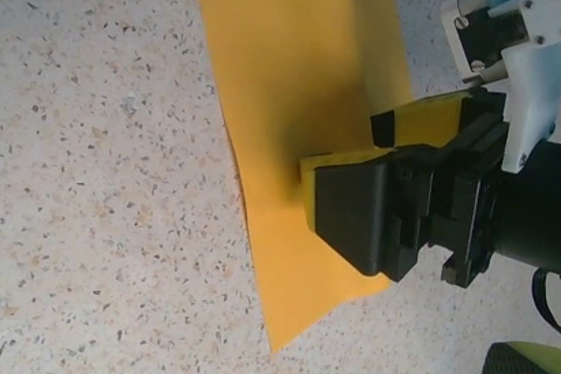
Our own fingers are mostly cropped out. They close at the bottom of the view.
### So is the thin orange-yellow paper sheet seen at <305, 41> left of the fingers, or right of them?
right

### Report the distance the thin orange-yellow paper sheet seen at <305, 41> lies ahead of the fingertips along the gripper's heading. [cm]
23.0 cm

